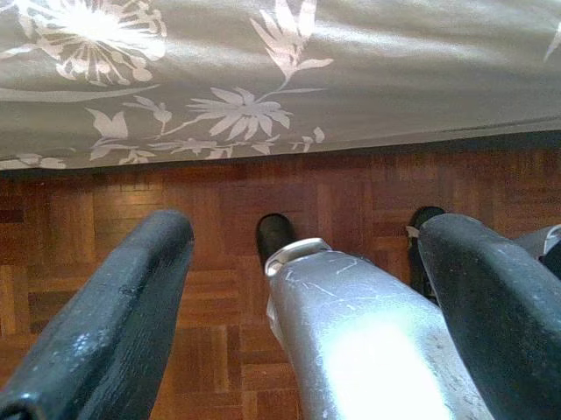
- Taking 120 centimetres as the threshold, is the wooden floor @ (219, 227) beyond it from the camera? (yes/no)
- no
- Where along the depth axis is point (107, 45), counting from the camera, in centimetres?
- 23.3 centimetres
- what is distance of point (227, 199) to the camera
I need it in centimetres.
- 65.8 centimetres
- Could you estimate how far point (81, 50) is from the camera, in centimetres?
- 23.4 centimetres
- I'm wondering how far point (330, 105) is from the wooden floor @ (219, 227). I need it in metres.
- 0.425 metres
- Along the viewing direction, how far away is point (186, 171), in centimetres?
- 65.7 centimetres
